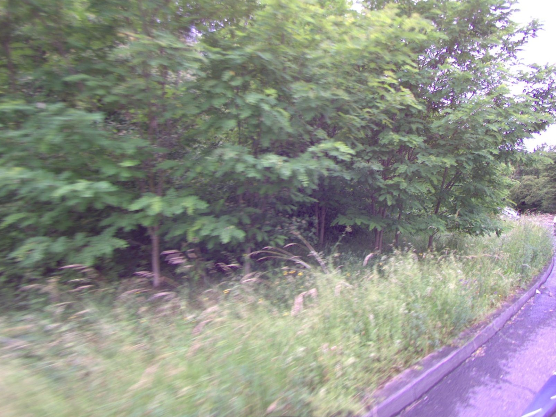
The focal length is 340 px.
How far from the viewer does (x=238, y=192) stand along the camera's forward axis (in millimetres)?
3803

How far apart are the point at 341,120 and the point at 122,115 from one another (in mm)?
2353

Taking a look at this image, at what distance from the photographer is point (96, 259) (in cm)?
436

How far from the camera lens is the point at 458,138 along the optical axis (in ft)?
18.1

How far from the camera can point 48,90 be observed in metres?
3.34

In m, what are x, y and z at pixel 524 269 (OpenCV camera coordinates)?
(4.62, 1.10, 6.31)

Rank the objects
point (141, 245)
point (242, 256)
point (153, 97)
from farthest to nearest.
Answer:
point (242, 256), point (141, 245), point (153, 97)

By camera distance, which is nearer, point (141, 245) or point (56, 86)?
point (56, 86)

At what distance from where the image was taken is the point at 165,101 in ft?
10.3

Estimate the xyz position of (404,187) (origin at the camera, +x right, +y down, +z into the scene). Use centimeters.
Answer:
(197, -32, 531)

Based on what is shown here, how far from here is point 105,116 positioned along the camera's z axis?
10.2 ft

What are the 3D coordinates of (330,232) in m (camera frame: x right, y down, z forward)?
(1.45, 0.64, 9.41)

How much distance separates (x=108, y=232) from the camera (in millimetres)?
3303

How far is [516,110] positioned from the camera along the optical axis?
5711 mm

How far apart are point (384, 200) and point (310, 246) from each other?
213cm

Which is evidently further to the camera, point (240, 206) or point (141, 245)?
point (240, 206)

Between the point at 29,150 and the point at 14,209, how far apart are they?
972mm

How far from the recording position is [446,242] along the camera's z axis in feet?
30.0

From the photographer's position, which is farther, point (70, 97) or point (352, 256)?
point (352, 256)

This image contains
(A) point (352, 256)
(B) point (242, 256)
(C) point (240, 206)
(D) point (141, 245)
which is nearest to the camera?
(D) point (141, 245)

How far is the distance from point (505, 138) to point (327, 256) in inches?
149

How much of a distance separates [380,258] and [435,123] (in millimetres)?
2839

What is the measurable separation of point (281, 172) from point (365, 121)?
1.56 metres
